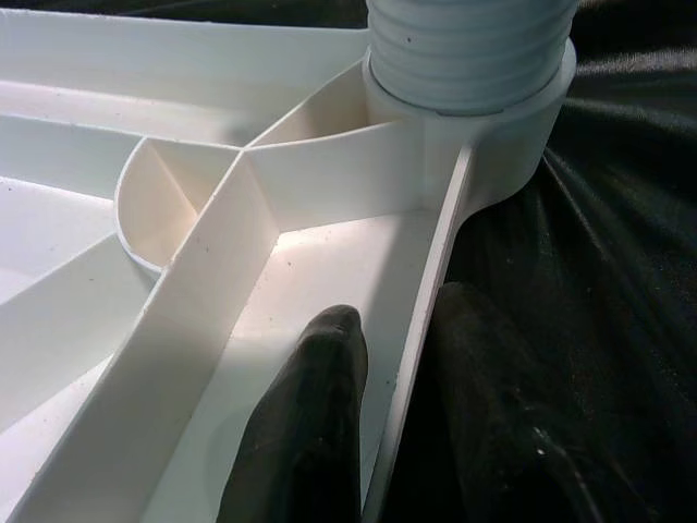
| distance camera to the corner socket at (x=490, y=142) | 11 cm |
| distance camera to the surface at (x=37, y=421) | 12 cm |
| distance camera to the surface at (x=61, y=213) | 17 cm |
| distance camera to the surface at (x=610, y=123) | 14 cm |
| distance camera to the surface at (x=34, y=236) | 16 cm |
